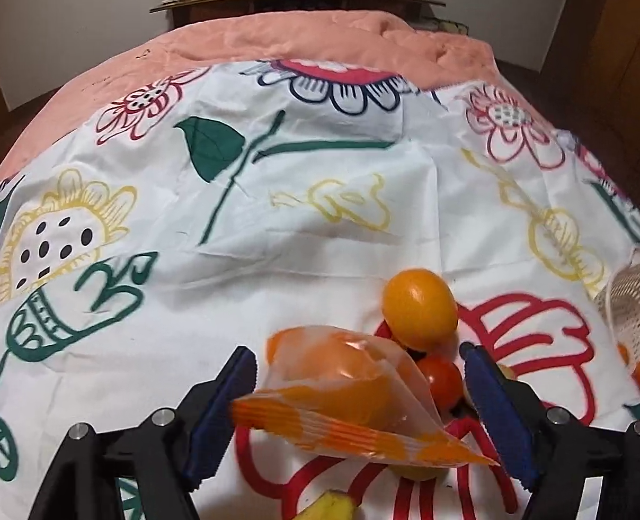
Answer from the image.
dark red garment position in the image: no dark red garment in view
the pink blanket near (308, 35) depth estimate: 62 cm
